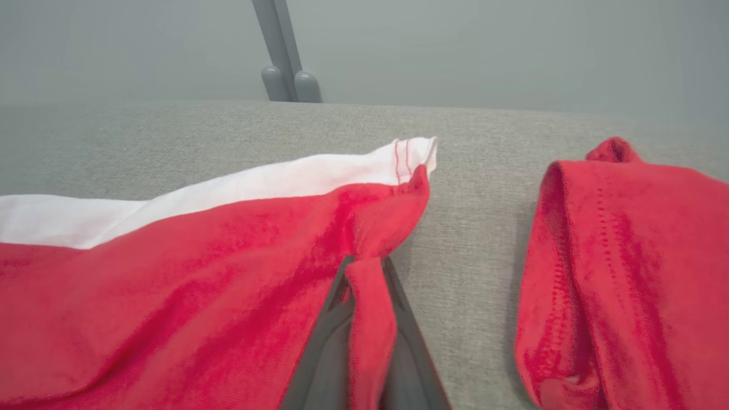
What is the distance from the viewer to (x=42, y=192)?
19.6 centimetres

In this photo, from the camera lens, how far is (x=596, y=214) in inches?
4.58

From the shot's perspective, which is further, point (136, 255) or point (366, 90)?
point (366, 90)

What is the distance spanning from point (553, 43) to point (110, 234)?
1.699 feet

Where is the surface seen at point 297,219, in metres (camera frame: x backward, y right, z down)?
(-0.129, -0.029, 0.006)

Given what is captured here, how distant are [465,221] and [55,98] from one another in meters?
0.949

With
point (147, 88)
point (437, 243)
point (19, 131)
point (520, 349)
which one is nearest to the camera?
point (520, 349)

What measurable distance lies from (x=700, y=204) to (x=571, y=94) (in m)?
0.427

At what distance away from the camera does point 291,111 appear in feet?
0.824

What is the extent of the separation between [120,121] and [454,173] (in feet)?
0.901

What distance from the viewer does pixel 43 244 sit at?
13.3 centimetres

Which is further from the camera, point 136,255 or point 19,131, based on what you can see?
point 19,131

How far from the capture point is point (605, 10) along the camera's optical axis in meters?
0.381

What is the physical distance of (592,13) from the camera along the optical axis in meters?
0.387

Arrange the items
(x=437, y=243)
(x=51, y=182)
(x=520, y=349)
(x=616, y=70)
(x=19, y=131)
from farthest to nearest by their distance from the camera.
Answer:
(x=616, y=70) → (x=19, y=131) → (x=51, y=182) → (x=437, y=243) → (x=520, y=349)

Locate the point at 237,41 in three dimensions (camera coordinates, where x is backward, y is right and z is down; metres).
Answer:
(-0.526, -0.212, -0.271)

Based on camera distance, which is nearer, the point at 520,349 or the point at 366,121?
the point at 520,349

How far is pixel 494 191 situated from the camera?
17.4 centimetres

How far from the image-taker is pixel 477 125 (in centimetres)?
22.4

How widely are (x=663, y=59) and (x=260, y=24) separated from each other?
22.48 inches

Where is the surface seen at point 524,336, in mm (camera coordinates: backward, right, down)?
(-109, 59, 49)

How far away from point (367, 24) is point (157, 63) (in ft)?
1.341

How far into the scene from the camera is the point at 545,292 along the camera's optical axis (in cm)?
11.7
